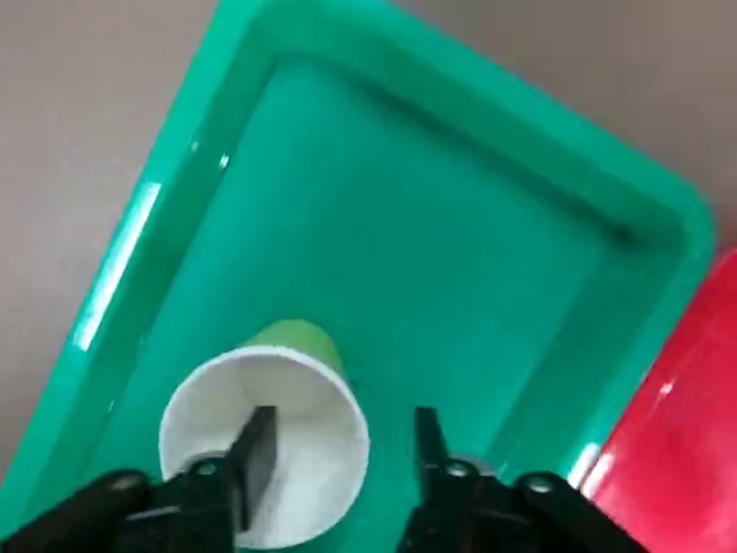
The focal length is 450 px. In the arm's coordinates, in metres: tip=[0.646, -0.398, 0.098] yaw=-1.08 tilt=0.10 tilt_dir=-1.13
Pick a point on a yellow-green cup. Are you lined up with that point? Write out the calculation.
Yellow-green cup: at (306, 398)
Spot straight below the gripper: (346, 420)
Offset right in the picture ~ -0.017 m
Offset up in the picture ~ -0.011 m, after correcting for the viewing angle (in raw pixels, the point is above the landing spot)
Picture right, in the arm's axes = (cos(yaw), sin(yaw)) = (cos(-1.08), sin(-1.08)) = (0.471, -0.882)
Picture up, in the arm's axes = (-sin(yaw), cos(yaw)) = (0.882, 0.471)
Move = offset right * picture right + offset up * picture up = -0.017 * (0.471, -0.882) + (-0.011) * (0.882, 0.471) = (-0.018, 0.010) m
Target = tip + move = (0.646, -0.398) + (-0.018, 0.010) = (0.628, -0.388) m
Length of the move = sqrt((-0.018)**2 + 0.010**2) = 0.021 m
Lined up (within 0.02 m)? 0.021 >= 0.02, so no
